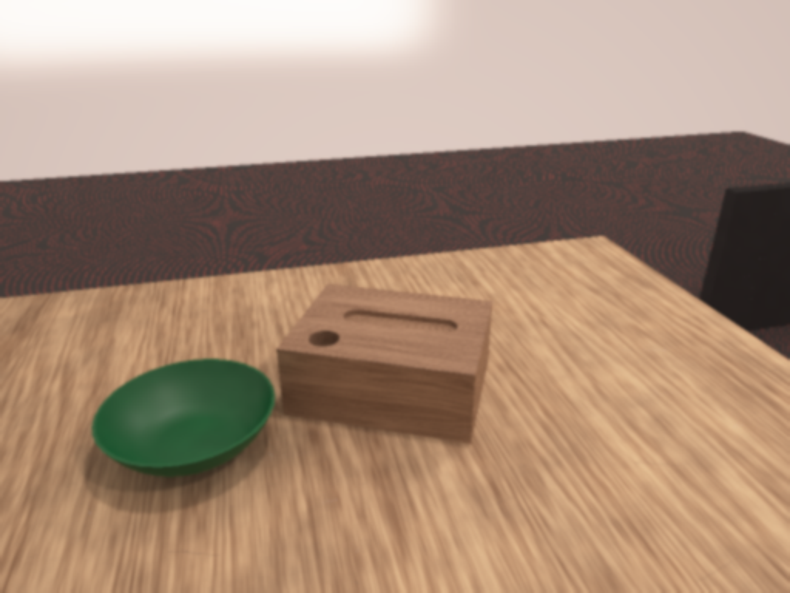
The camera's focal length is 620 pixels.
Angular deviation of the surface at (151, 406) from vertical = 45 degrees
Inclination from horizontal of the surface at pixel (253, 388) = 57 degrees
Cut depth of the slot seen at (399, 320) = 0.7 cm
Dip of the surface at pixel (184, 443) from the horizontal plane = 0 degrees
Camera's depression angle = 27 degrees
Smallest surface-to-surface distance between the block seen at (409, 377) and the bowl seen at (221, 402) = 0.9 cm
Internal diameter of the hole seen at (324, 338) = 3.0 cm
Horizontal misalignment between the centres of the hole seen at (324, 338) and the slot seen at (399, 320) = 7.8 cm
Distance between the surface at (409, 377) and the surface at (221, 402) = 19.3 cm
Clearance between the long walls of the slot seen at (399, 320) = 2.7 cm
